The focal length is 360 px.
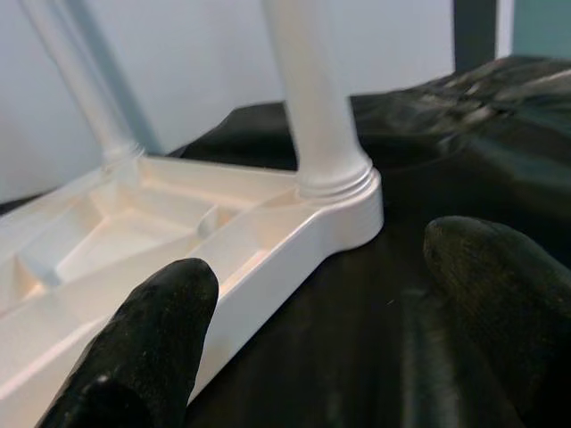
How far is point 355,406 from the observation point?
0.528ft

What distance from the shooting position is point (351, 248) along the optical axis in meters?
0.251

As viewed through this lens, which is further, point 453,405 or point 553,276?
point 453,405

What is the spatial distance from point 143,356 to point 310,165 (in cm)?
17.6

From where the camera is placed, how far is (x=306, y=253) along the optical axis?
8.96 inches

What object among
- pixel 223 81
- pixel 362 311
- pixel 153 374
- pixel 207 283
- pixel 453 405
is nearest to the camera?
pixel 153 374

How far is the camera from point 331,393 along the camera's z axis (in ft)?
0.552

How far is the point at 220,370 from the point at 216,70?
43.9cm

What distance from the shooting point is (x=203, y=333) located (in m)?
0.090

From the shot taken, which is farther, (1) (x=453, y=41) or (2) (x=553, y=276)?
(1) (x=453, y=41)

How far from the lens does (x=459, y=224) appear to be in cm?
9.1

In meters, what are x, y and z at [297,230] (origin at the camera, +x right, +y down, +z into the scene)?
(0.007, 0.012, 0.217)

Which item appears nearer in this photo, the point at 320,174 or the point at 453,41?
the point at 320,174

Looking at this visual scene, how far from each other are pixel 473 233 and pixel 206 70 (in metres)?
0.506

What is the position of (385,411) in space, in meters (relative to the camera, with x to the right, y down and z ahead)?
(0.043, 0.088, 0.157)

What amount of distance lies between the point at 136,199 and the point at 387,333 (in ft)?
0.992

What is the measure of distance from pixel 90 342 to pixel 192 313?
2.2cm

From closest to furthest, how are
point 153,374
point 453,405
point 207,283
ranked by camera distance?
point 153,374 → point 207,283 → point 453,405

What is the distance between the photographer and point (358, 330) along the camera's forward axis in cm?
19.9

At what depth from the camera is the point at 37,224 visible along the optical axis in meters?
0.340

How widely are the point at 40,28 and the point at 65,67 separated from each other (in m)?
0.037

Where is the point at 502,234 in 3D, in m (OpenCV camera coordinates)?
(0.048, 0.005, 0.080)

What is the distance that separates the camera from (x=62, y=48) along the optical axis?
36.1 cm
